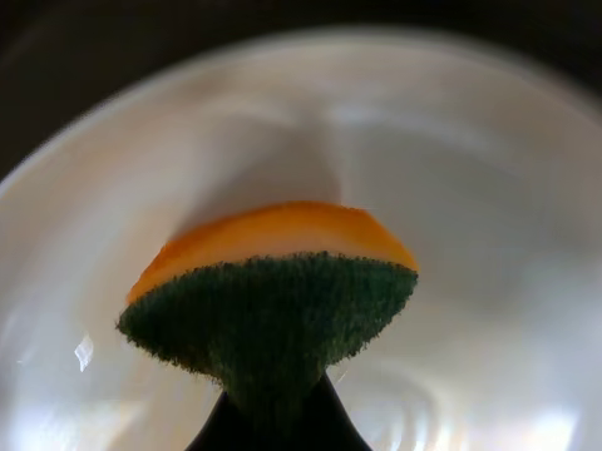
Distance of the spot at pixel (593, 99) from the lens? 10.2 cm
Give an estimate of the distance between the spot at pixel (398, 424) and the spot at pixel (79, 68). 11.2 cm
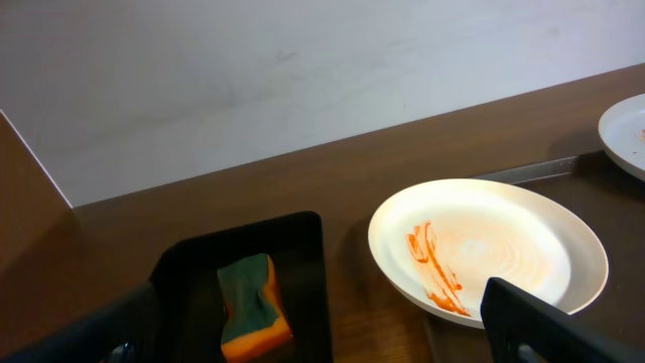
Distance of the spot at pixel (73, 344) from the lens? 6.4 cm
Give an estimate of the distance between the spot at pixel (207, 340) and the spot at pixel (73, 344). 27.3 cm
